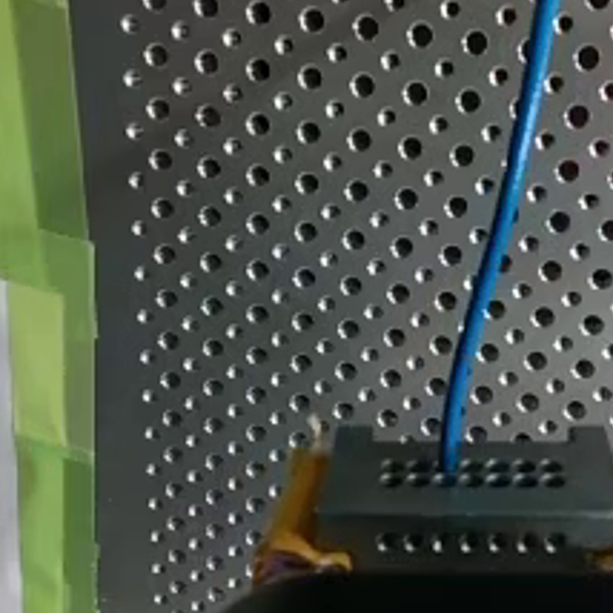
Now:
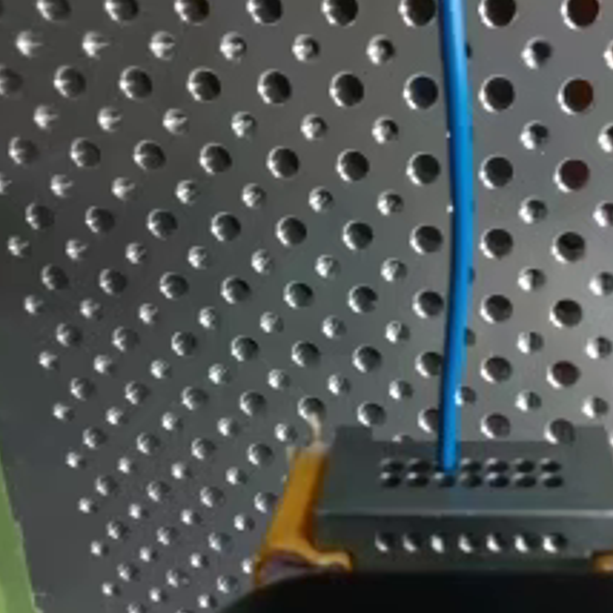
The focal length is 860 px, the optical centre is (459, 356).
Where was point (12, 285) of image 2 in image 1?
[136, 380]
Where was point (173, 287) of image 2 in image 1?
[253, 394]
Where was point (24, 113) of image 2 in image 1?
[171, 275]
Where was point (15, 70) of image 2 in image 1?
[172, 249]
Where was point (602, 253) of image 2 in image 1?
[548, 407]
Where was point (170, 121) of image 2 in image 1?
[273, 293]
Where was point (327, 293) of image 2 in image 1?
[362, 411]
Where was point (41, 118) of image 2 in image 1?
[182, 279]
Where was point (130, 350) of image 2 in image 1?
[214, 433]
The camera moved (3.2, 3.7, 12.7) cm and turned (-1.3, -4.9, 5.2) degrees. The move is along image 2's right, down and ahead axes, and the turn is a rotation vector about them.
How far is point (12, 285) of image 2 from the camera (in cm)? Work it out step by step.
Same point in image 1: (136, 380)
Lens distortion: small
Without the rotation = (136, 380) rotated by (1.3, 4.9, -5.2) degrees = (220, 385)
Parallax in x = 220 - 12 = 208 px
Pixels from centre = 220 - 459 = -239 px
Depth = (focal length * move right - pixels from centre * move ahead) / parallax = (860 * 3.2 - (-239) * 12.7) / 208 = (2752 - (-3035.3)) / 208 = 5787.3 / 208 = 27.8 cm
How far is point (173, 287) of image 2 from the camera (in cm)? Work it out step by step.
Same point in image 1: (253, 394)
Lens distortion: small
Without the rotation = (253, 394) rotated by (1.3, 4.9, -5.2) degrees = (333, 389)
Parallax in x = 333 - 173 = 160 px
Pixels from centre = 333 - 459 = -126 px
Depth = (focal length * move right - pixels from centre * move ahead) / parallax = (860 * 3.2 - (-126) * 12.7) / 160 = (2752 - (-1600.2)) / 160 = 4352.2 / 160 = 27.2 cm
